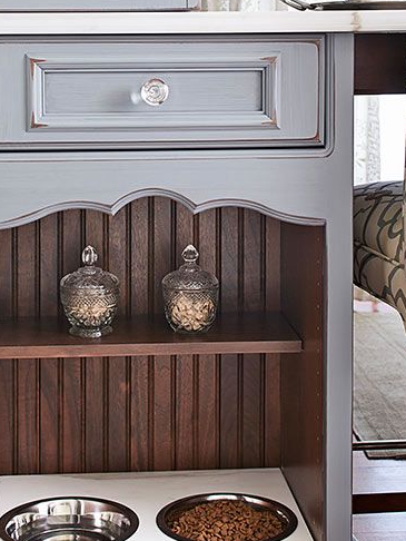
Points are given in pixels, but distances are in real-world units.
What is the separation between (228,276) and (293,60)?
1.68ft

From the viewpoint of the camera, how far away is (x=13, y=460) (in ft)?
6.06

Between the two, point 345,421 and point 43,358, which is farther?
point 43,358

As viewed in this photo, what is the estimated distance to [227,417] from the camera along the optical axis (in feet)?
6.15

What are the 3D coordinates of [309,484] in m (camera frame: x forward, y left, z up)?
(1.60, -0.16, -0.31)

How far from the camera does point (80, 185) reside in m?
1.45

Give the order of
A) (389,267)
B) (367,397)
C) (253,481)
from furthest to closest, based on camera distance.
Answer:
(367,397) > (253,481) > (389,267)

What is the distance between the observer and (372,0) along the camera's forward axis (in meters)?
1.60

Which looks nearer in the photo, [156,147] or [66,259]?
[156,147]

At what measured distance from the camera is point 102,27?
1406mm

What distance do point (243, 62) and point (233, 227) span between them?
1.52 feet

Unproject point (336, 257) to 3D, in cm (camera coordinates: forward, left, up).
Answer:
(148, -18, 2)

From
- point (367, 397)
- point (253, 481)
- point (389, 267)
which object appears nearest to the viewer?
point (389, 267)

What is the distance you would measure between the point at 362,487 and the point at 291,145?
1039 mm

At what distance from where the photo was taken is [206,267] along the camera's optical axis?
1860 millimetres

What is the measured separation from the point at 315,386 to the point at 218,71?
46 cm

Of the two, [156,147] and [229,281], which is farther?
[229,281]

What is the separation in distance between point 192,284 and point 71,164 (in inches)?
13.1

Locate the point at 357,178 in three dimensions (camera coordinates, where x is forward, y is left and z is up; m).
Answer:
(4.47, -0.63, 0.37)

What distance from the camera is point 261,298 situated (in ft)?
6.14

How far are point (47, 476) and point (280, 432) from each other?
403mm

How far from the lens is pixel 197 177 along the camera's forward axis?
1458mm

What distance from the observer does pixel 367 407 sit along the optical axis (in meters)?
2.93
